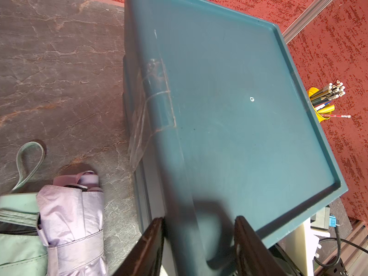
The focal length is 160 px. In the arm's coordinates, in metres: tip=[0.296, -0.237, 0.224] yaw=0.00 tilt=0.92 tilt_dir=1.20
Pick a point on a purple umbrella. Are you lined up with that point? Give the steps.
Purple umbrella: pixel (73, 215)
Where the gripper would land, going straight down: (199, 224)
Gap right in the picture ~ -0.094 m
Gap up in the picture ~ -0.001 m
Picture right, in the arm's axes = (cos(yaw), sin(yaw)) = (cos(0.00), sin(0.00)) = (1.000, 0.000)
Picture up, in the arm's axes = (-sin(yaw), cos(yaw)) = (0.000, 1.000)
Move = gap right * picture right + gap up * picture up = -0.094 * (1.000, 0.000) + (-0.001) * (0.000, 1.000) = (-0.094, -0.001) m
Target = tip + move = (0.296, -0.237) + (-0.094, -0.001) = (0.202, -0.238) m
Length of the move = sqrt((-0.094)**2 + (-0.001)**2) = 0.094 m
Lined up (within 0.02 m)? 0.094 >= 0.02, so no
